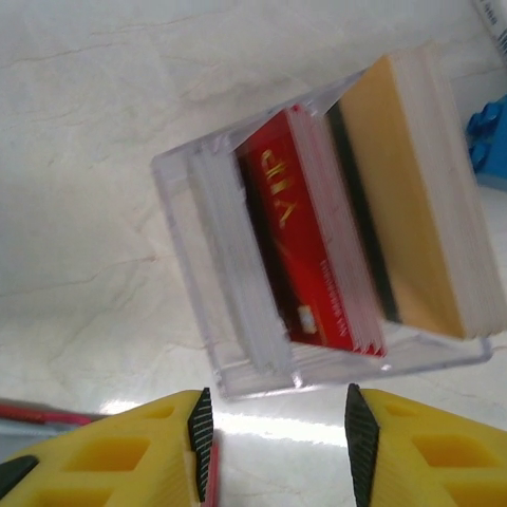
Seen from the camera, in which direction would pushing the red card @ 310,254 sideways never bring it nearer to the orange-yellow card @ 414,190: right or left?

Left.

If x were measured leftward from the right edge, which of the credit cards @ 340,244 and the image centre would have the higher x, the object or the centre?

The centre.

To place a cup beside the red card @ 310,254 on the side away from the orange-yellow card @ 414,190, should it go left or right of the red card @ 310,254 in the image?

Left.

